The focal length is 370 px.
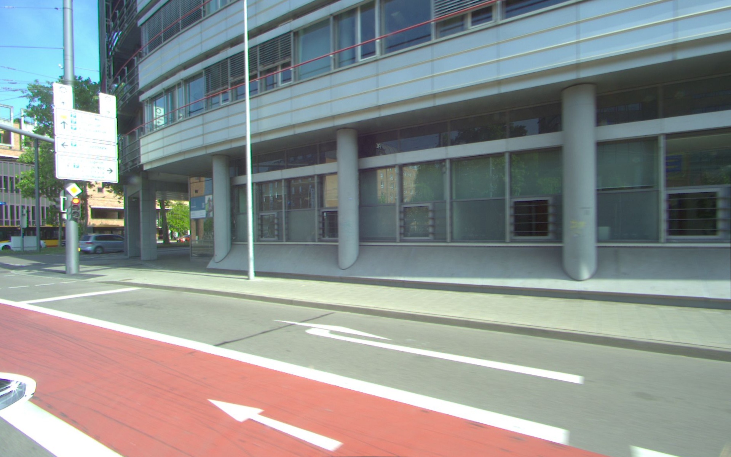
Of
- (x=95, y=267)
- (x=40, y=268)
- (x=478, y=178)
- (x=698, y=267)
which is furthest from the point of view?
(x=40, y=268)

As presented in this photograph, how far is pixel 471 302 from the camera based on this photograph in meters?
7.75

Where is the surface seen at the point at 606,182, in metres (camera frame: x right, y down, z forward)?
(5.43, -1.14, 8.44)

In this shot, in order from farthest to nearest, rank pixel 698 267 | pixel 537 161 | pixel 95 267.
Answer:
pixel 95 267, pixel 537 161, pixel 698 267

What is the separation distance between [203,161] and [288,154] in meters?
4.35

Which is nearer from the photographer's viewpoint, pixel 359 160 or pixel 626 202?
pixel 626 202

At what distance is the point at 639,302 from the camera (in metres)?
7.19

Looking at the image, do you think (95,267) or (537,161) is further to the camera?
(95,267)

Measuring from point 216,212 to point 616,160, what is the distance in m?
12.7

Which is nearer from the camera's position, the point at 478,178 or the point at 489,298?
the point at 489,298

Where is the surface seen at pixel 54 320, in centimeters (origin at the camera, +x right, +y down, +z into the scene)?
(-568, 150, 681)

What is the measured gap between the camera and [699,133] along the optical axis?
7438 mm

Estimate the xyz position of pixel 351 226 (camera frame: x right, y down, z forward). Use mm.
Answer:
(-410, -239, 10841)

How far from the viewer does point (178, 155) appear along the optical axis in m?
15.0

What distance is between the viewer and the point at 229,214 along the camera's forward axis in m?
14.4

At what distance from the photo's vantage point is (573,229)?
784 cm

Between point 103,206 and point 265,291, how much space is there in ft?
228

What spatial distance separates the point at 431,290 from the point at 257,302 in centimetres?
422

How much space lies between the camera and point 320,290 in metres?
9.54

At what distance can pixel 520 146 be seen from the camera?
8.92 m

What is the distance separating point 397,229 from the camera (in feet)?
35.0

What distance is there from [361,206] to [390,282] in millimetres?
2715

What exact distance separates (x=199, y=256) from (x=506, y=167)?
15.3 metres
